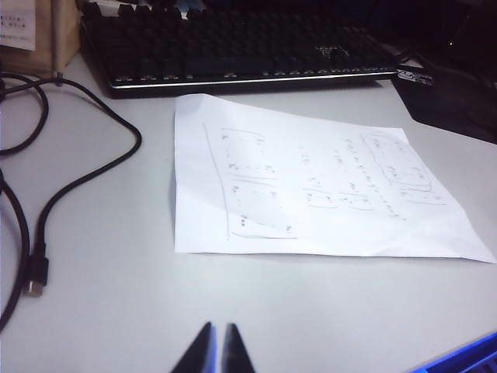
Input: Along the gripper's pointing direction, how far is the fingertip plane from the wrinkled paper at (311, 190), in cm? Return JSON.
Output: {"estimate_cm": 22.0}
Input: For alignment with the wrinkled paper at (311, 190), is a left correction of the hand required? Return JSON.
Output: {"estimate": false}
